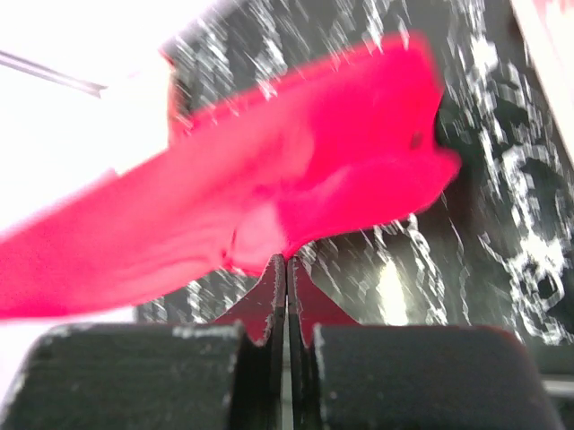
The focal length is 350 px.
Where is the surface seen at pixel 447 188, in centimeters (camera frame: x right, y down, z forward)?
(20.5, -3.9, 45.5)

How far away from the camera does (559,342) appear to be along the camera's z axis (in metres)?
0.374

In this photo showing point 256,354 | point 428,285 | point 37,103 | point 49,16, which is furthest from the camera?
point 37,103

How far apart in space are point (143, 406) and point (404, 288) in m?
0.485

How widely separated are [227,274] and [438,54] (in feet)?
1.686

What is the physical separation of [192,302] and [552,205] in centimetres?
64.6

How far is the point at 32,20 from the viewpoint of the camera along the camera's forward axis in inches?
28.28

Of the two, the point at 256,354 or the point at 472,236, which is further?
the point at 472,236

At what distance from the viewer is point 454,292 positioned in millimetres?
441

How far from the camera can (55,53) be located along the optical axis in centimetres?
82.0

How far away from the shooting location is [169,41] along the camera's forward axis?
833 millimetres

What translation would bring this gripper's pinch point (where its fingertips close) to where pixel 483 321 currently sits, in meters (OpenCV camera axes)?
(0.234, 0.104, 0.269)

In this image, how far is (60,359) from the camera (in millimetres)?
32

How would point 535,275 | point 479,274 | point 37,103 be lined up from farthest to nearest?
1. point 37,103
2. point 479,274
3. point 535,275

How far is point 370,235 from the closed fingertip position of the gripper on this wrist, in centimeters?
38.5

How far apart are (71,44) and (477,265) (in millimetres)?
941

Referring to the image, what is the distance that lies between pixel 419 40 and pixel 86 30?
70.3 cm

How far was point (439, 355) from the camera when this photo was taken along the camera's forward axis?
0.107 ft

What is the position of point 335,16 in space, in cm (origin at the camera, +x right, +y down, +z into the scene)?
(7.6, -33.9, 58.3)

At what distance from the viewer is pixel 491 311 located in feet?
1.358

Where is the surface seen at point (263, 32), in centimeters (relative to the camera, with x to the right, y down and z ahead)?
(-5.4, -36.5, 68.4)

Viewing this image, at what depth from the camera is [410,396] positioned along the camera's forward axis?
30 millimetres

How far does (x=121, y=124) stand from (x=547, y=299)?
968 mm

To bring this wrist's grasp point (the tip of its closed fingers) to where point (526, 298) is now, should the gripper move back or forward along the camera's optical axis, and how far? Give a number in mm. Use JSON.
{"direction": "forward", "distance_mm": 245}

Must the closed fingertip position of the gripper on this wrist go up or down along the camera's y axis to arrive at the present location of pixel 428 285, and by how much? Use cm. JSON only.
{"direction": "down", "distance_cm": 6.8}

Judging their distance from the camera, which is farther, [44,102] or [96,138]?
[96,138]

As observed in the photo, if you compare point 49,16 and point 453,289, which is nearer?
point 453,289
